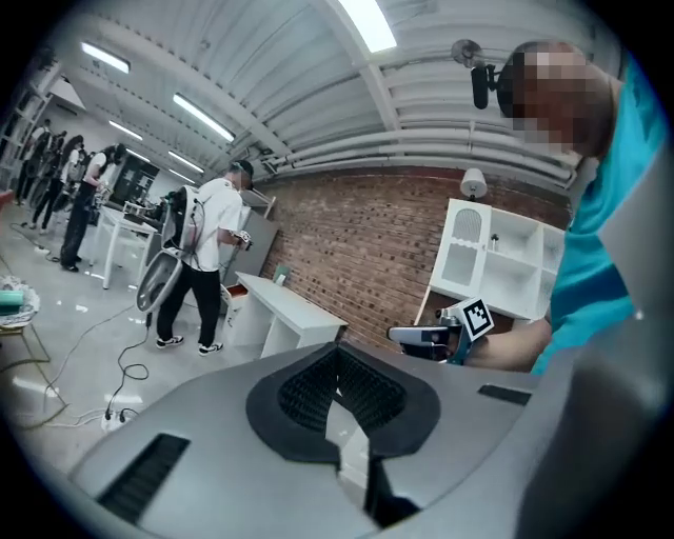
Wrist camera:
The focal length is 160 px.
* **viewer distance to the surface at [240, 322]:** 4.8 feet
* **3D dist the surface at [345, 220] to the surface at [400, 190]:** 2.3 feet
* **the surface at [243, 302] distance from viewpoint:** 4.8 feet
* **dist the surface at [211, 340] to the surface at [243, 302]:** 1.6 feet
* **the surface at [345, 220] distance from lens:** 5.8 feet
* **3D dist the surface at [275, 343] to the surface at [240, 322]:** 1.9 feet
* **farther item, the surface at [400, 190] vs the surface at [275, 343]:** The surface at [400, 190]
